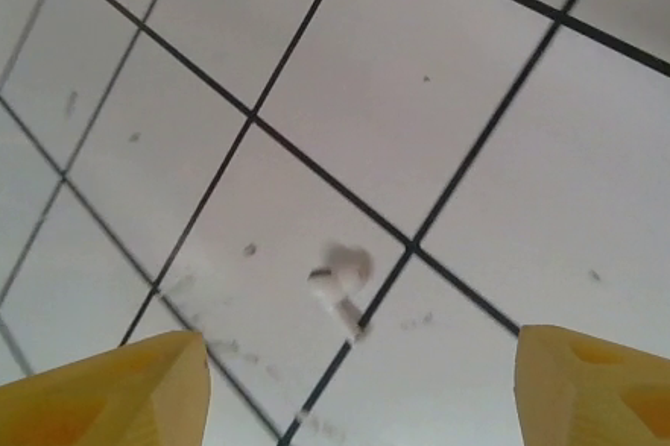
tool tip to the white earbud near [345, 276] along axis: 12.4 centimeters.
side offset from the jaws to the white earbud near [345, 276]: Left 0.3 centimeters.
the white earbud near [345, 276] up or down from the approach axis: Down.
